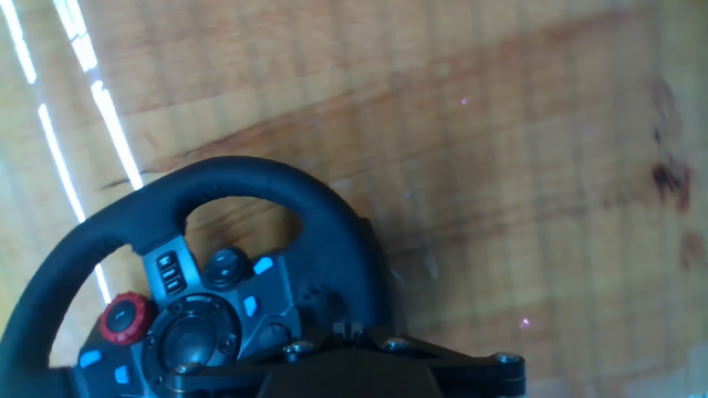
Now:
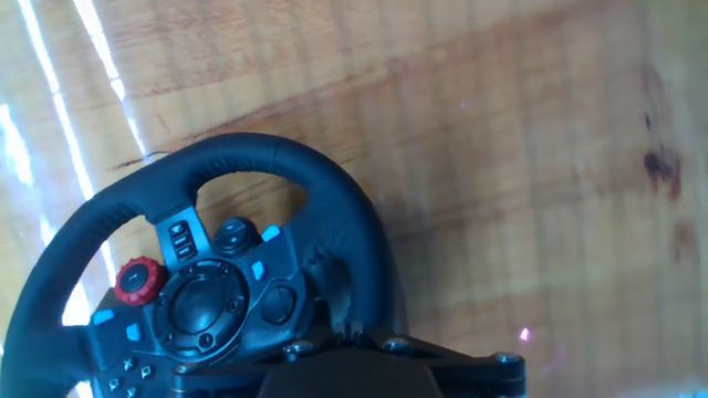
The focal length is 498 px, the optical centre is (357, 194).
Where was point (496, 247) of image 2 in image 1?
[499, 262]
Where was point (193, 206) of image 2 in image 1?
[182, 235]
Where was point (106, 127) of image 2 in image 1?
[93, 146]
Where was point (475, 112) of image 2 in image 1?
[477, 125]
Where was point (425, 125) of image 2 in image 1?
[425, 139]
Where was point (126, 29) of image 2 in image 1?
[115, 42]
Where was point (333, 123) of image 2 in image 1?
[329, 138]
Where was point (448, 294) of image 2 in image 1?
[450, 311]
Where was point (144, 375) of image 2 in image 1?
out of view
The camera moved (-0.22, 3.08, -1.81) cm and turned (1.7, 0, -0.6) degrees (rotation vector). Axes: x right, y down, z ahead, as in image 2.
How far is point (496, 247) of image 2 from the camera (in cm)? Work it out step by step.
Match in image 1: (499, 262)
Lens distortion: small
With the camera's turn undone = (499, 262) rotated by (-1.7, 0, 0.6) degrees = (499, 279)
Shift in y = 279 − 247 = 32 px
Pixels from centre = 279 − 194 = 85 px
Depth = (focal length × move down − pixels from centre × move ahead) ÷ shift = (498 × 3.08 − 85 × (-1.81)) ÷ 32 = (1533.84 − (-153.85)) ÷ 32 = 1687.69 ÷ 32 = 52.7 cm
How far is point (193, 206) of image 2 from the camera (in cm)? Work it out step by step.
Match in image 1: (182, 235)
Lens distortion: small
With the camera's turn undone = (182, 235) rotated by (-1.7, 0, 0.6) degrees = (181, 248)
Shift in y = 248 − 206 = 42 px
Pixels from centre = 248 − 194 = 54 px
Depth = (focal length × move down − pixels from centre × move ahead) ÷ shift = (498 × 3.08 − 54 × (-1.81)) ÷ 42 = (1533.84 − (-97.74)) ÷ 42 = 1631.58 ÷ 42 = 38.8 cm
